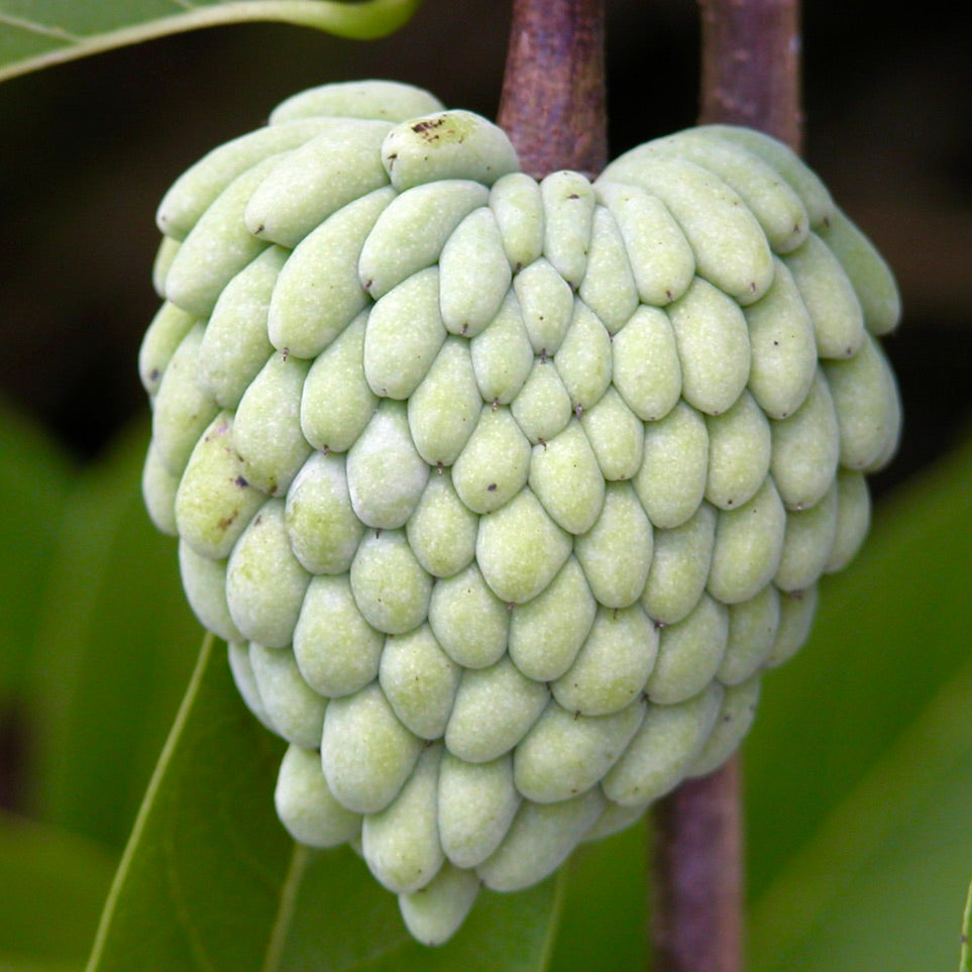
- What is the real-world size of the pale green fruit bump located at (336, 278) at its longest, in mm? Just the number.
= 21
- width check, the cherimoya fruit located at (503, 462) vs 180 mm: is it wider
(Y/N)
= N
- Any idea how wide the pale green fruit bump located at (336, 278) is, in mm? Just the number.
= 10
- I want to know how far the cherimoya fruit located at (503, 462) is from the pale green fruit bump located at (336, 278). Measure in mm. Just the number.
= 29
